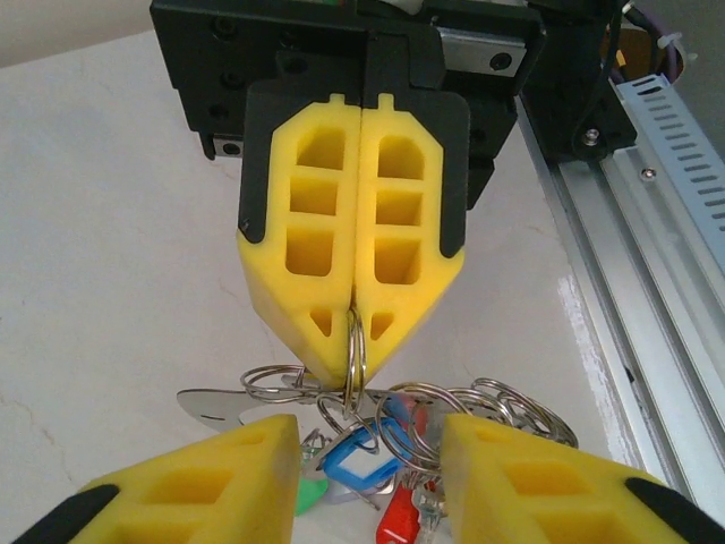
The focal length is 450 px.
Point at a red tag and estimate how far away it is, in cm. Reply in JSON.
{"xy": [399, 516], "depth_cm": 24.2}
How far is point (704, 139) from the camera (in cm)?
33.7
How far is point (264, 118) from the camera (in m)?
0.099
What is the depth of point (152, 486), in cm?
6.5
